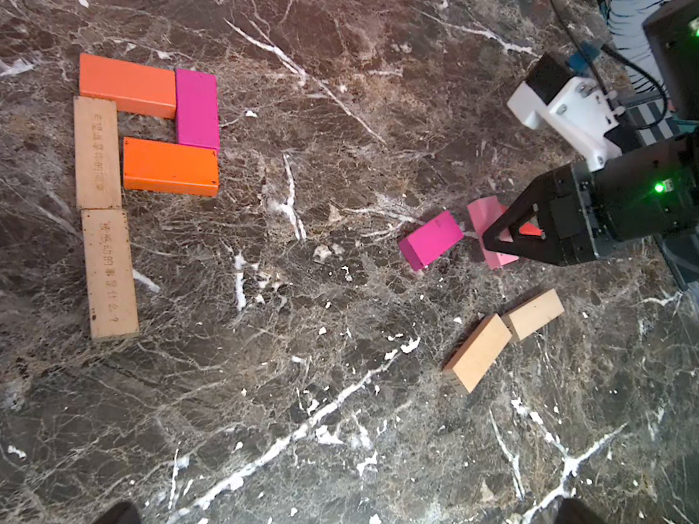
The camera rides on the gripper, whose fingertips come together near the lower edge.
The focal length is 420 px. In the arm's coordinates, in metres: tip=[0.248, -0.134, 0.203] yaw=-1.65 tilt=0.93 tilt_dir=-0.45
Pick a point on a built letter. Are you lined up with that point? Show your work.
Built letter: at (99, 154)
Where the gripper would land if it went straight down: (207, 483)
Error right in the image ≈ -0.090 m
Error up in the image ≈ 0.182 m
Image right, in the arm's axes = (cos(yaw), sin(yaw)) = (cos(-1.65), sin(-1.65)) = (-0.079, -0.997)
Image up, in the arm's axes = (-sin(yaw), cos(yaw)) = (0.997, -0.079)
Move = error right * image right + error up * image up = -0.090 * (-0.079, -0.997) + 0.182 * (0.997, -0.079) = (0.189, 0.075) m
Goal = tip + move = (0.248, -0.134) + (0.189, 0.075) = (0.437, -0.059) m
Length of the move = sqrt(0.189^2 + 0.075^2) = 0.203 m
Lined up (within 0.02 m)? 0.203 >= 0.02, so no
